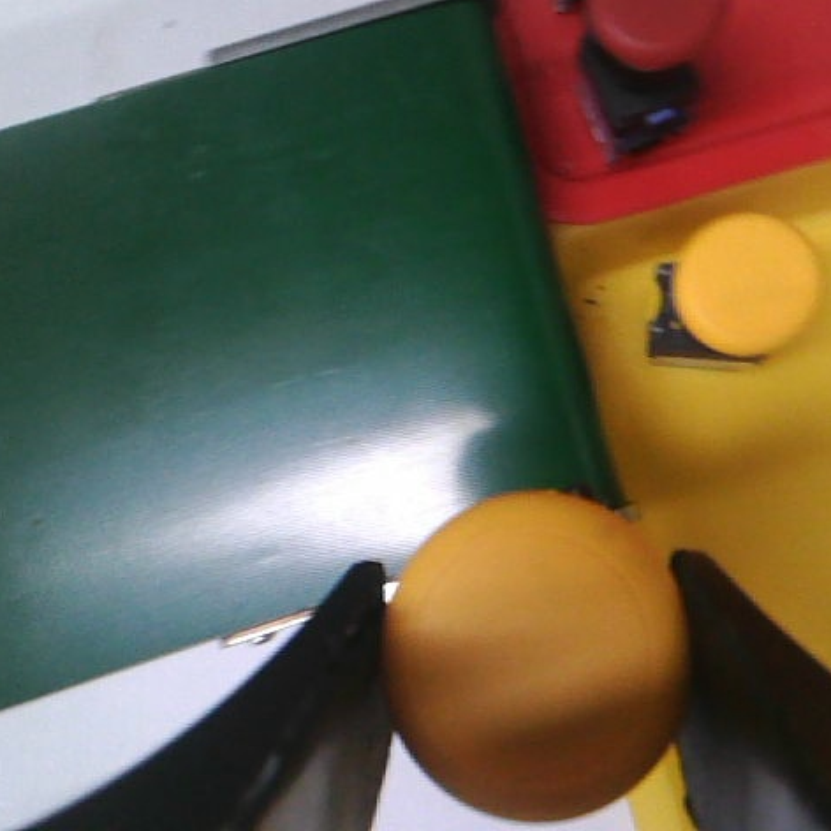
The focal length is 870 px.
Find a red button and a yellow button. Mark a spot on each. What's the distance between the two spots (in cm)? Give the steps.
Red button: at (654, 29), depth ≈ 23.2 cm
Yellow button: at (747, 275), depth ≈ 22.4 cm
Gap in the image plane ≈ 7.0 cm
Depth gap = 23.2 - 22.4 = 0.8 cm
Total distance = √(gap in the image plane² + depth gap²) = √(7.0² + 0.8²) = 7.0 cm
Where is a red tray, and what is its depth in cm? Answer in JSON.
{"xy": [821, 73], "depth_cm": 30.9}
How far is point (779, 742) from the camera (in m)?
0.07
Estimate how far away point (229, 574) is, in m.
0.23
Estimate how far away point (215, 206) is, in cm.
23.5
